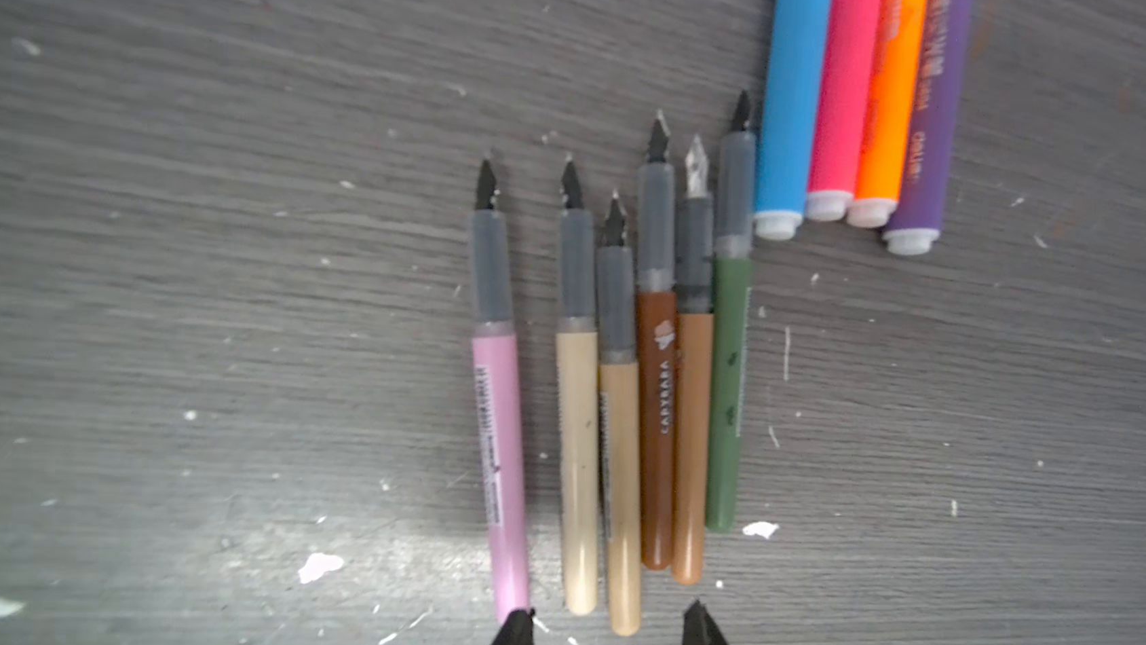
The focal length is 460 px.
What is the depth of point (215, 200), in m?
0.114
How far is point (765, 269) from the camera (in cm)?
14.7
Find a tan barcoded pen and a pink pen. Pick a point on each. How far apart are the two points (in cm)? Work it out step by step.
Tan barcoded pen: at (575, 340), depth ≈ 12.7 cm
Pink pen: at (489, 261), depth ≈ 12.3 cm
Difference across the image ≈ 3.0 cm
Depth difference = 12.7 − 12.3 = 0.4 cm
Distance = √(difference across the image² + depth difference²) = √(3.0² + 0.4²) = 3.0 cm
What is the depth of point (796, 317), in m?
0.151
